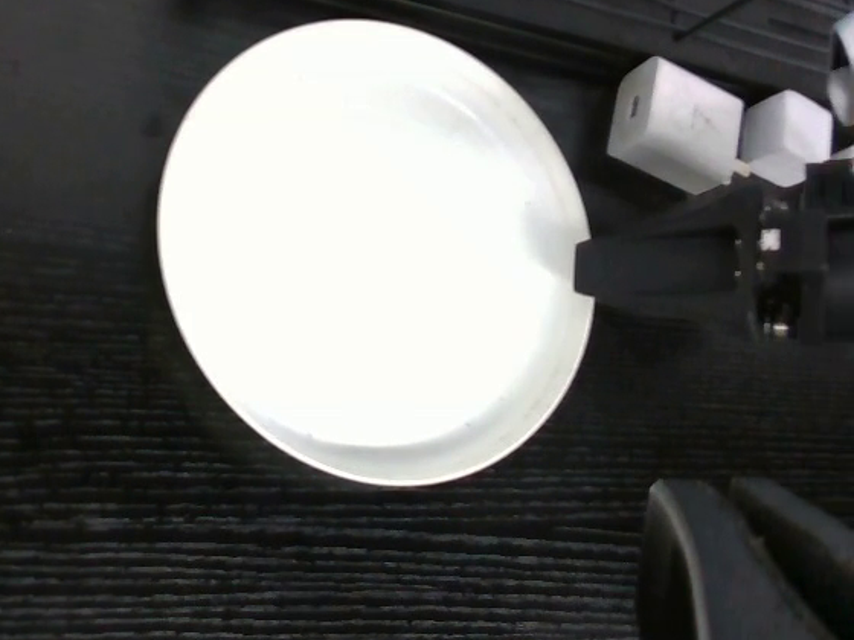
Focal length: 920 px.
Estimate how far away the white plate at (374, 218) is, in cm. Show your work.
Physical size ~ 19.4 cm
Opposite edges: (360, 21), (388, 484)
Size in pixels = sqrt((388 - 360)**2 + (484 - 21)**2) = 464 px
Depth = focal length * physical size / size in pixels = 920 * 19.4 / 464 = 38.5 cm
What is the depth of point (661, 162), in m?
0.454
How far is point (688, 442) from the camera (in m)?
0.440
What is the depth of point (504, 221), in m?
0.428
